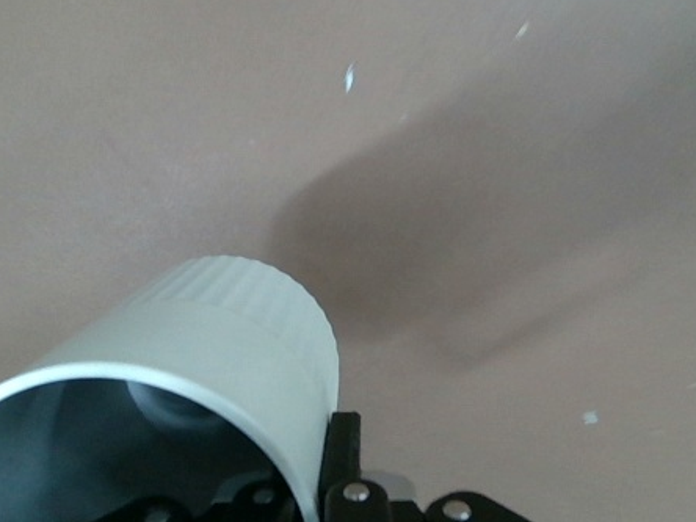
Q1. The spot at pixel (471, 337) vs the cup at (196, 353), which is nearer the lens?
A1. the cup at (196, 353)

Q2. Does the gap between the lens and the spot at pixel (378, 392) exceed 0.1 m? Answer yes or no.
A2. yes

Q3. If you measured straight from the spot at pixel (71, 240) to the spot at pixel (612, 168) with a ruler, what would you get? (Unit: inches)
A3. ~9.2 in

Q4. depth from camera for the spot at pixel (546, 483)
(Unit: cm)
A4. ~27.9 cm

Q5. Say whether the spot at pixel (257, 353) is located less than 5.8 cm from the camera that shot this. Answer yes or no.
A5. no

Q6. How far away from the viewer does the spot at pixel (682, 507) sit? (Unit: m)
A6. ~0.273 m

